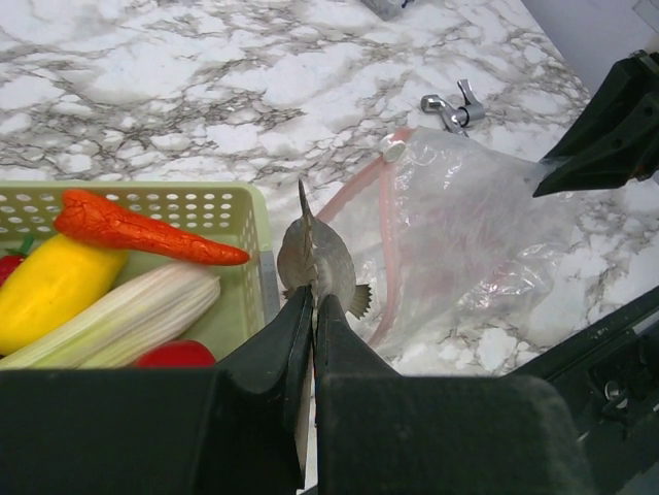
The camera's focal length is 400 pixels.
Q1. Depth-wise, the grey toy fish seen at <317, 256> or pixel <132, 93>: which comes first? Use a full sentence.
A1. Out of the grey toy fish seen at <317, 256> and pixel <132, 93>, closest to the camera is the grey toy fish seen at <317, 256>.

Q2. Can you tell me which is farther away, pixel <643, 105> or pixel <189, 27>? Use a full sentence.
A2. In this photo, of pixel <643, 105> and pixel <189, 27>, the more distant one is pixel <189, 27>.

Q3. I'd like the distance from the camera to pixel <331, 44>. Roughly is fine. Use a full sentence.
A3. Measured from the camera, pixel <331, 44> is 22 inches away.

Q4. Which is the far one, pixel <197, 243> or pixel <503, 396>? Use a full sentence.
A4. When pixel <197, 243> and pixel <503, 396> are compared by camera distance, the farther is pixel <197, 243>.

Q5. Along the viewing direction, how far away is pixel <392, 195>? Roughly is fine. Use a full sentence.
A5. The camera sees pixel <392, 195> at a depth of 11 inches.

